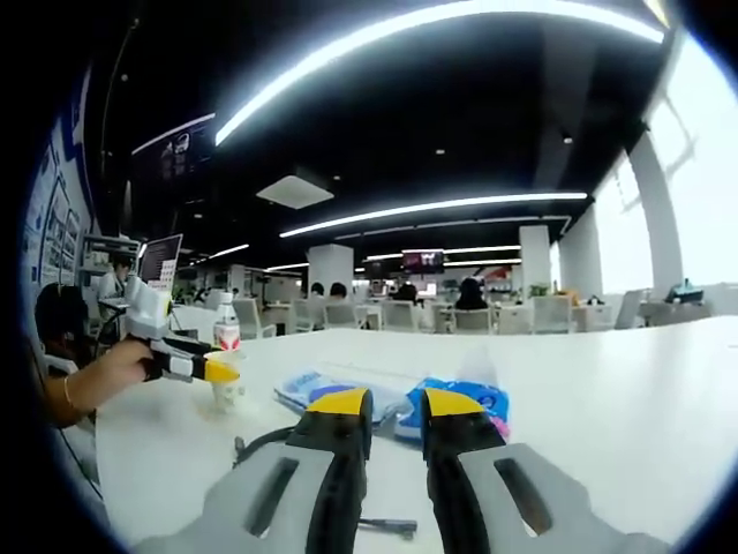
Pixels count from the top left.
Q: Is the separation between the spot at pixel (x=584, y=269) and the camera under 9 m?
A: Yes
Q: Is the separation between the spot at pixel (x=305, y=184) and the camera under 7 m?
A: Yes
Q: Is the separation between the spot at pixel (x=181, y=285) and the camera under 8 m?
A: Yes
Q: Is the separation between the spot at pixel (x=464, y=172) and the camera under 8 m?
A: Yes
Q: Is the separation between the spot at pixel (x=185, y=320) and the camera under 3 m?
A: Yes
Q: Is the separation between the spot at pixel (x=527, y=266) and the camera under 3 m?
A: No
